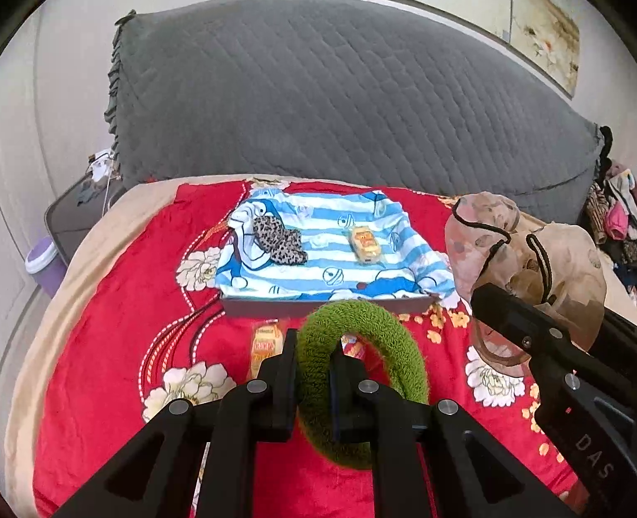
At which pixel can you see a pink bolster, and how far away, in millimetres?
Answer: Not in this picture.
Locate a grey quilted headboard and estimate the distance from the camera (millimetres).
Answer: (x=340, y=94), 603 millimetres
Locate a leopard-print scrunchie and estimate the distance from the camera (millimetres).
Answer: (x=278, y=239), 424 millimetres
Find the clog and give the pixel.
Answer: Not in this picture.
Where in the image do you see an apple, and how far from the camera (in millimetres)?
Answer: No apple in view.
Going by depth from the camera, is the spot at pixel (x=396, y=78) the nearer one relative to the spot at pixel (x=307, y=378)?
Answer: Nope.
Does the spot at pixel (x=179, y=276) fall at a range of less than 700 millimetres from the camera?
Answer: Yep.
